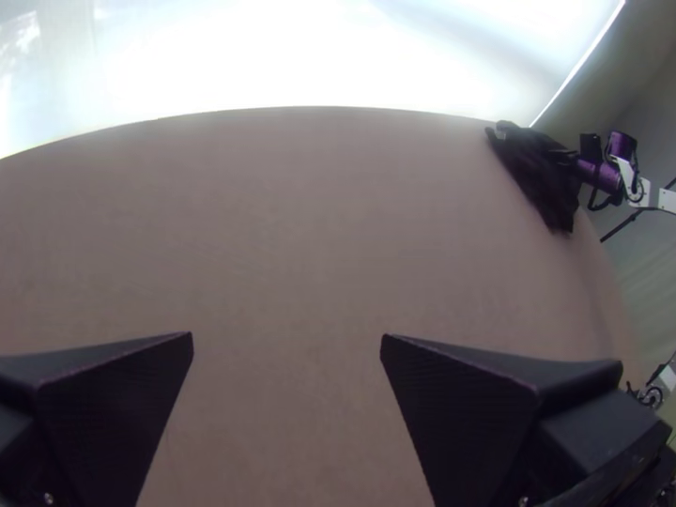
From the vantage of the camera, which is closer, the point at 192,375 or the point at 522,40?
the point at 192,375

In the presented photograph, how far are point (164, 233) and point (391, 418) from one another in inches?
10.57

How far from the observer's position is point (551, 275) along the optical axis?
1.485ft

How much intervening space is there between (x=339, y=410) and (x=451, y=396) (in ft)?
0.669

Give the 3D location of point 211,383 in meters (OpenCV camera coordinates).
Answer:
(-0.096, 0.102, 0.224)

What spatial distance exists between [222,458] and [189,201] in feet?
0.781

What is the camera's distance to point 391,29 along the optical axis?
484 mm

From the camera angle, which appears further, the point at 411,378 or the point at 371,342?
the point at 371,342

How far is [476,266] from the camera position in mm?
388

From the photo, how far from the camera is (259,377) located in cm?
24.1

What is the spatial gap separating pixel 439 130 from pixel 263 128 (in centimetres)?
31.1

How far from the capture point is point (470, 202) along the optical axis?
448 millimetres

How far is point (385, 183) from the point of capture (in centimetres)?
39.8

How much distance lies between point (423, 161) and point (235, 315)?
0.345 metres

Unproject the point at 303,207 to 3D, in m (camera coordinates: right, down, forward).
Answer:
(-0.035, -0.048, 0.335)

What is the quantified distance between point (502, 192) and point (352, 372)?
16.25 inches

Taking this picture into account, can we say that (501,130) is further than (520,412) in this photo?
Yes

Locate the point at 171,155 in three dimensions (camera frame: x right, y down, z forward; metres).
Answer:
(-0.180, -0.110, 0.311)

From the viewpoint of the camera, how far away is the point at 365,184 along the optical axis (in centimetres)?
38.4

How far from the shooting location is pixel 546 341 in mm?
382

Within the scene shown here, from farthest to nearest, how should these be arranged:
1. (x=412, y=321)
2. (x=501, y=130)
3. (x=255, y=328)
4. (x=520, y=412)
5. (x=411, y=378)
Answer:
(x=501, y=130), (x=412, y=321), (x=255, y=328), (x=411, y=378), (x=520, y=412)

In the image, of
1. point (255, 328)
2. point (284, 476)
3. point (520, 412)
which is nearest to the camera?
point (520, 412)

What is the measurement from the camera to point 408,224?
377 mm
